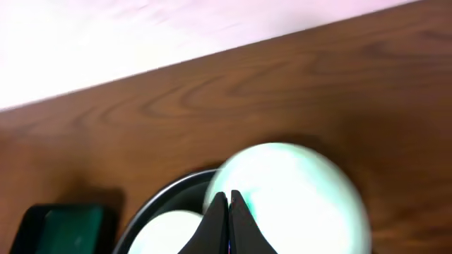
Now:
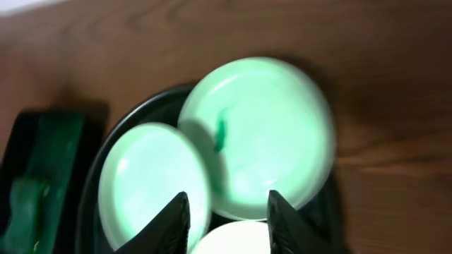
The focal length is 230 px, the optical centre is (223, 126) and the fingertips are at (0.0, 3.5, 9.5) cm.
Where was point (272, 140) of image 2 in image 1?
[303, 219]
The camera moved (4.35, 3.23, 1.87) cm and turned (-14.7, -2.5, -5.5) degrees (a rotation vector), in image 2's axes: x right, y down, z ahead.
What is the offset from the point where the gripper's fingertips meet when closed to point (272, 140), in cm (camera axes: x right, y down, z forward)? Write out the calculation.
In image 1: (303, 219)
Lens distortion: small
With the camera's turn undone = (303, 219) rotated by (14.7, 2.5, 5.5) degrees = (302, 164)
Parallax in x = 302 - 272 = 30 px
Pixels from centre = 302 - 223 = 79 px
Depth = (focal length * move right - pixels from centre * move ahead) / parallax = (230 * 4.35 - 79 * 1.87) / 30 = (1000.5 - 147.73) / 30 = 852.77 / 30 = 28.4 cm
Right of the camera = (x - centre x) * depth / focal length = (272 - 223) * 28.4 / 230 = 6.1 cm
Down from the camera = (y - centre y) * depth / focal length = (140 - 126) * 28.4 / 230 = 1.7 cm
From the fingertips = (right, down, depth) - fingertips = (6.1, 1.7, 28.4) - (0.0, 3.5, 9.5) = (6.1, -1.8, 18.9) cm
Between the fingers? no
